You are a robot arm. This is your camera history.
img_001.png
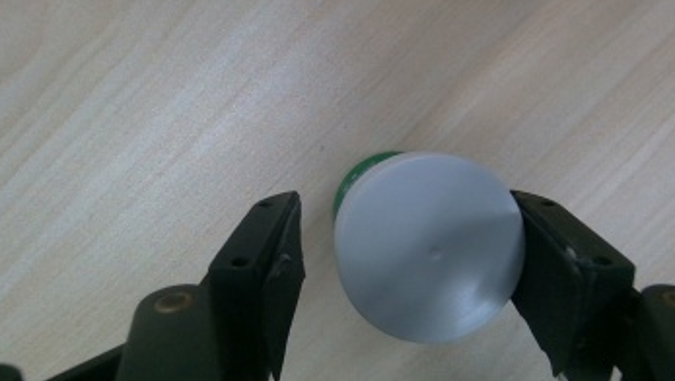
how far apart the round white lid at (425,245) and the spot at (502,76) ~7.8 cm.
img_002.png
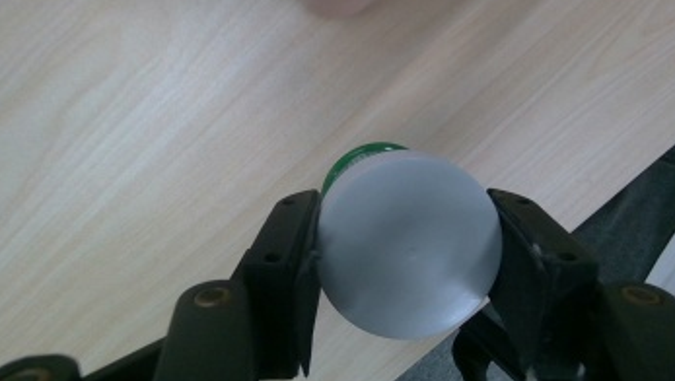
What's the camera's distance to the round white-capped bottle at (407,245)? ~8.9 cm.
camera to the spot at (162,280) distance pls ~24.1 cm.
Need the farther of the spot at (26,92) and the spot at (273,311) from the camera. The spot at (26,92).
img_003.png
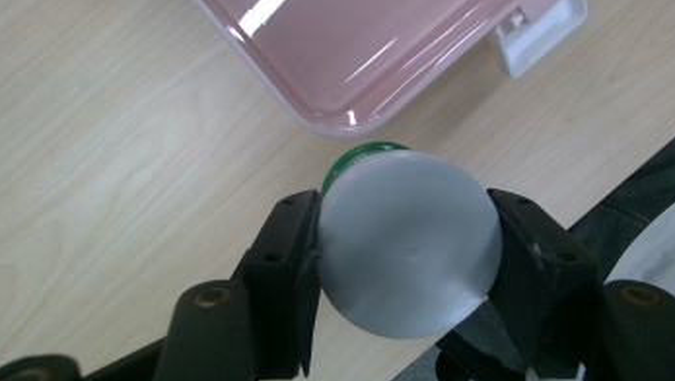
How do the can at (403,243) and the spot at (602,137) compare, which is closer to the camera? The can at (403,243).
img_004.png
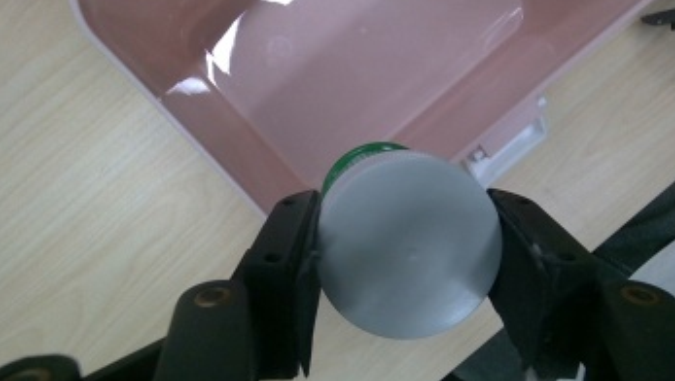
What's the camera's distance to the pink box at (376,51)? ~29.4 cm.
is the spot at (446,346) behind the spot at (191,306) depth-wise Yep.
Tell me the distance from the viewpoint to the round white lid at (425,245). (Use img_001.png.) ~8.8 cm.
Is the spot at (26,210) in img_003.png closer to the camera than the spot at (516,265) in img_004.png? Nope.
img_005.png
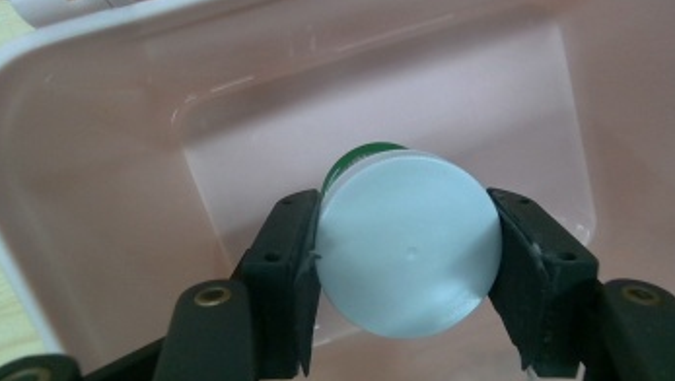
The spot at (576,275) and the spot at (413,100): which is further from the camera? The spot at (413,100).
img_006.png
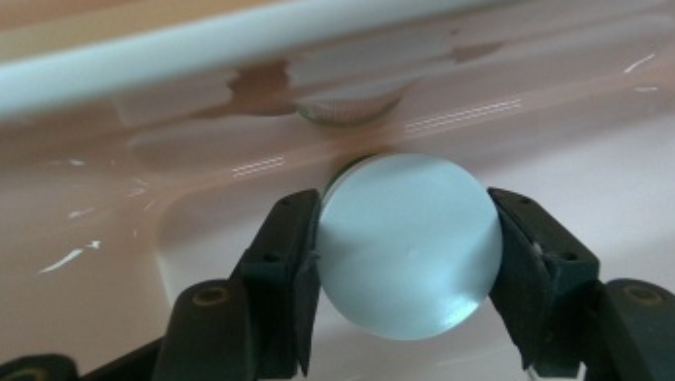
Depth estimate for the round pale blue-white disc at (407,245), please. ~8.9 cm.
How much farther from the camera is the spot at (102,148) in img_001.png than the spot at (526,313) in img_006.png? 5.5 cm.
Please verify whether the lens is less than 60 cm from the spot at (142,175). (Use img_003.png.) Yep.
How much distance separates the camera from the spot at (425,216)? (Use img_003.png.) ~8.8 cm.
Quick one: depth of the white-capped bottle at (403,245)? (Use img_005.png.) ~9.0 cm.
